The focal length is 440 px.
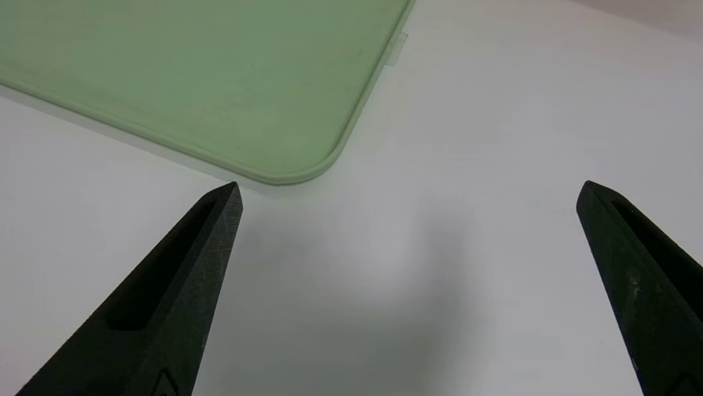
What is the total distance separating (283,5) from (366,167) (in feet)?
0.43

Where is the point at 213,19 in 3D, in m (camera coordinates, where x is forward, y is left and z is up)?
(0.284, 0.086, 0.112)

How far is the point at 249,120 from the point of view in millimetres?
250

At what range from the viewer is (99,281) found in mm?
206

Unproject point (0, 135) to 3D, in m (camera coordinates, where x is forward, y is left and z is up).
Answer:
(0.241, 0.186, 0.033)

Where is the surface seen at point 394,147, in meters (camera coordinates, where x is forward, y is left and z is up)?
(0.248, -0.024, 0.028)

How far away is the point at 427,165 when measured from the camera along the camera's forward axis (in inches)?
9.60

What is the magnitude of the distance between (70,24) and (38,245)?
144 mm

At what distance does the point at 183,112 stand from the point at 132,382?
0.21 metres

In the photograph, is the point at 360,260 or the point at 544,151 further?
the point at 544,151

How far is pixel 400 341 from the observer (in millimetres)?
199

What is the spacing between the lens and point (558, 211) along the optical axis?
9.21 inches

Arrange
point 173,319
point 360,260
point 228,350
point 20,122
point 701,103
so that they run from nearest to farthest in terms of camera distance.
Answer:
point 173,319, point 228,350, point 360,260, point 20,122, point 701,103

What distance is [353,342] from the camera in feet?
0.65

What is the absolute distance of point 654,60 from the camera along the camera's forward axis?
291 millimetres

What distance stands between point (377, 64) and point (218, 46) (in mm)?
97

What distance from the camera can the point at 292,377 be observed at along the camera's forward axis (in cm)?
19.0

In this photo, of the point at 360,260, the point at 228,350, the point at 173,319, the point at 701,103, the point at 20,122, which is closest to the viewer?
the point at 173,319

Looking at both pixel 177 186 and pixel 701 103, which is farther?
pixel 701 103

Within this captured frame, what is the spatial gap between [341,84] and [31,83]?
0.17 m

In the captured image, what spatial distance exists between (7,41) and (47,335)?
0.18m

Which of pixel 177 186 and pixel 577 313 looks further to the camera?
pixel 177 186

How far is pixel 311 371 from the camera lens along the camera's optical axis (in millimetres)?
191
